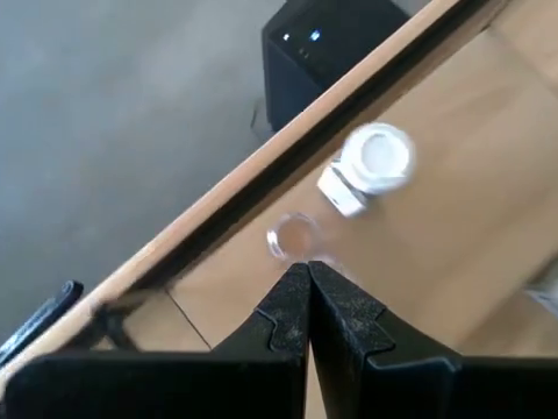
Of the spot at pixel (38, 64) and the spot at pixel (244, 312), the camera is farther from the spot at pixel (38, 64).
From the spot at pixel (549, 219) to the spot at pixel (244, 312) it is 28.7cm.
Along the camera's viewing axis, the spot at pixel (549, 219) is 34.5cm out.
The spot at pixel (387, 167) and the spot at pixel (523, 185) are 19.0cm apart.
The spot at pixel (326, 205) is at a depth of 35.0cm.
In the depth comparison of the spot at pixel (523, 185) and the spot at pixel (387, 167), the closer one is the spot at pixel (387, 167).
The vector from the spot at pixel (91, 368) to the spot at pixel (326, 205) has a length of 32.2cm.
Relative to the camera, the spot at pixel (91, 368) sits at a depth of 3.4cm.
